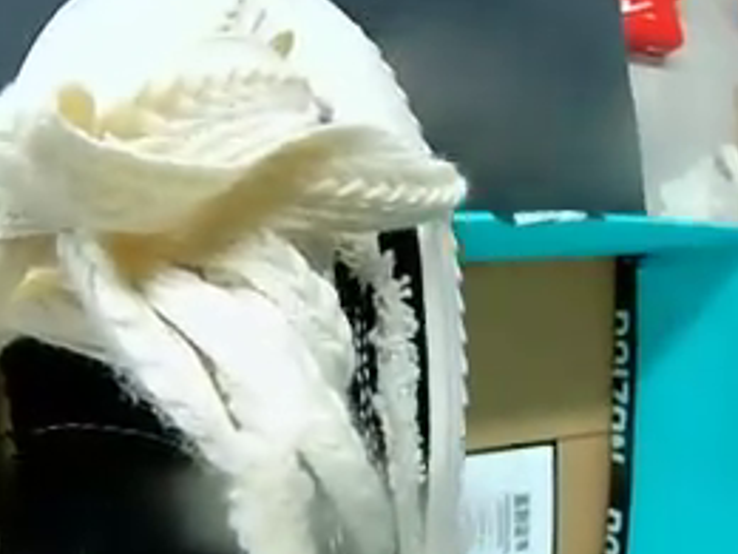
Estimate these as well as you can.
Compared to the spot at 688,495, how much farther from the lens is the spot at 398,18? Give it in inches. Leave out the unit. 3.2
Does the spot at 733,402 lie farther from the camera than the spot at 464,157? No.
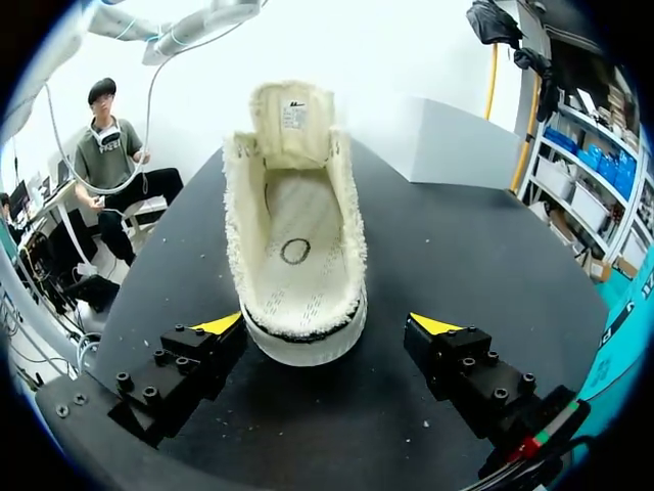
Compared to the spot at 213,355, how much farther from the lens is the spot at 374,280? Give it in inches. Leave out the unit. 3.7
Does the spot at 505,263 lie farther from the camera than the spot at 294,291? Yes.
